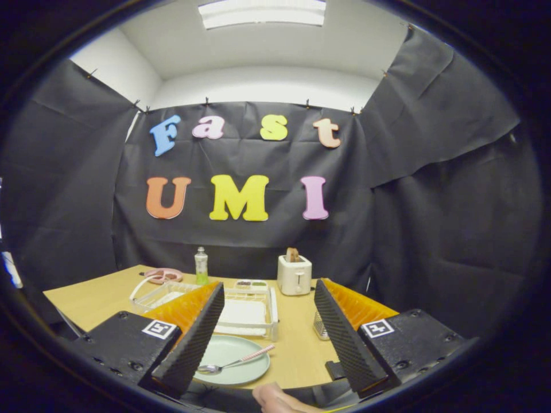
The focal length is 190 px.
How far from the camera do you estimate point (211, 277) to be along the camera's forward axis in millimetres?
885

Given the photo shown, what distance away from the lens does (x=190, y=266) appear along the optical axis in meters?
0.98

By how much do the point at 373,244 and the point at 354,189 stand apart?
0.45m

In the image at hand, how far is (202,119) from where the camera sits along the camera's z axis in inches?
44.82

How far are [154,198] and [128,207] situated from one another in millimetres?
215

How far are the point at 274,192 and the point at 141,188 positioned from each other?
90.1cm

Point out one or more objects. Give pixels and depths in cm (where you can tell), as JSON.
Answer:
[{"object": "pink dish", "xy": [163, 275], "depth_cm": 75.0}, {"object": "white dish rack", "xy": [248, 312], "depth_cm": 49.5}, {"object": "white toaster", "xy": [294, 274], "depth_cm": 70.3}, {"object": "wooden table", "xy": [294, 344], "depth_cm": 33.1}, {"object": "wire basket", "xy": [320, 327]}, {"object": "green bottle", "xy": [201, 266], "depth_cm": 76.3}]

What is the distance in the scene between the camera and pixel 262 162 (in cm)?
114.8

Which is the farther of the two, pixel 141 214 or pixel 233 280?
pixel 141 214

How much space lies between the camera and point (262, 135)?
3.884 ft

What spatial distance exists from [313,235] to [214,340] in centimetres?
89.7

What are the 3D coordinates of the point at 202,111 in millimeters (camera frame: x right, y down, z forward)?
(-547, -840, 1155)

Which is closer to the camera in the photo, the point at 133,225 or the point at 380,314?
the point at 380,314

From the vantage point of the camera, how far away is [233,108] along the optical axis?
46.88 inches

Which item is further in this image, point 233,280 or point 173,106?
point 173,106

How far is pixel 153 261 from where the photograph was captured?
94.1cm

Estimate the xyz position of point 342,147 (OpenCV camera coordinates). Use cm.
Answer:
(48.8, -49.4, 121.2)

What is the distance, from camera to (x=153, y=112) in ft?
3.56
